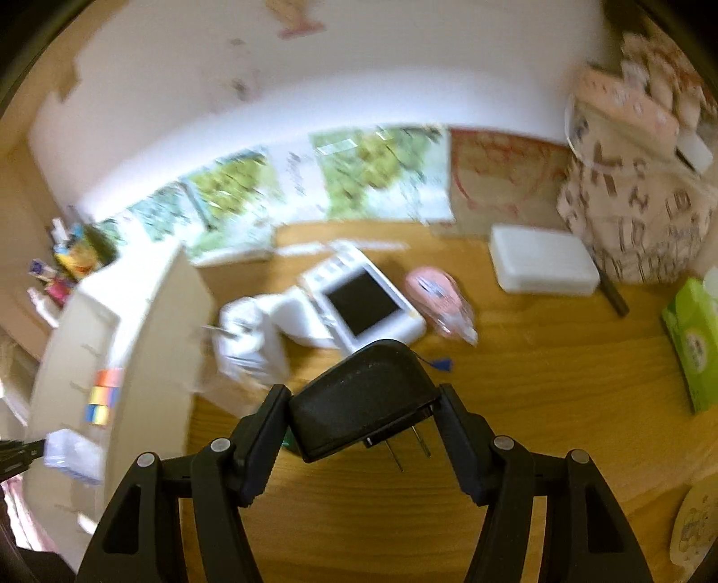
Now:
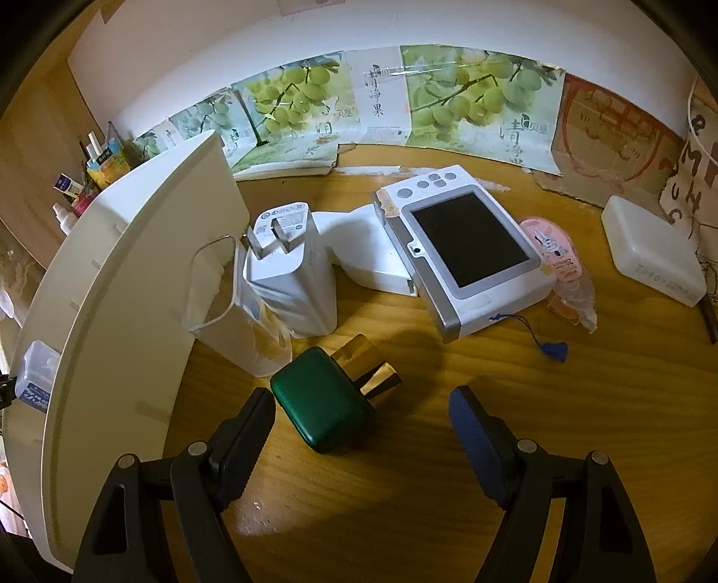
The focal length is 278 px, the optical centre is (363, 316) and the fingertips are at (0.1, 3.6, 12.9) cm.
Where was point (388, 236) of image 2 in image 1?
[313, 310]
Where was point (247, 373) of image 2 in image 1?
[235, 419]
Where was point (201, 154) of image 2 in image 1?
[174, 263]
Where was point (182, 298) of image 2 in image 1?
[180, 371]
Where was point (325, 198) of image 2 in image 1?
[268, 278]
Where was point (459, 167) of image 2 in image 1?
[356, 249]
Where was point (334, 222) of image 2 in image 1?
[277, 305]
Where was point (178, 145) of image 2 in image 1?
[140, 235]
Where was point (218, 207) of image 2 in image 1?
[192, 302]
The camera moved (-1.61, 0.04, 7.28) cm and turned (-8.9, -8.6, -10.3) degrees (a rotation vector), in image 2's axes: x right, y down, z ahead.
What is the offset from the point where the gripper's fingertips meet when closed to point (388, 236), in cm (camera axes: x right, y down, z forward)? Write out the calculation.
Match in image 1: (313, 310)
Lens distortion: too large to triangulate
Depth by eye ~ 14.8 cm
Right of the camera ~ 1.4 cm
Down from the camera ~ -4.4 cm
Offset = (right, down, depth) - fingertips = (1.4, -4.4, 14.8) - (0.1, 3.6, 12.9) = (1.3, -8.0, 1.9) cm
Between the fingers? no
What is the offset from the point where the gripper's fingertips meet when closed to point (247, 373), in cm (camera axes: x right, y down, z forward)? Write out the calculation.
Match in image 1: (235, 419)
Lens distortion: too large to triangulate
Depth by eye ~ 15.0 cm
Right of the camera ~ -6.8 cm
Down from the camera ~ 3.3 cm
Offset = (right, down, depth) - fingertips = (-6.8, 3.3, 15.0) - (0.1, 3.6, 12.9) = (-6.9, -0.3, 2.1) cm
Between the fingers? no
